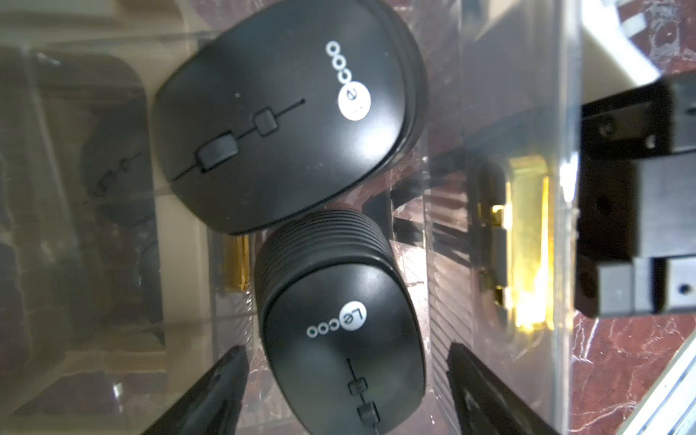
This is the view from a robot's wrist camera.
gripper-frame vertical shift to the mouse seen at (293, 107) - Up: 8.2 centimetres.
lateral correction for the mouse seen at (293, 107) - Left.
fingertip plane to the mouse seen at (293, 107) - 1.9 centimetres.
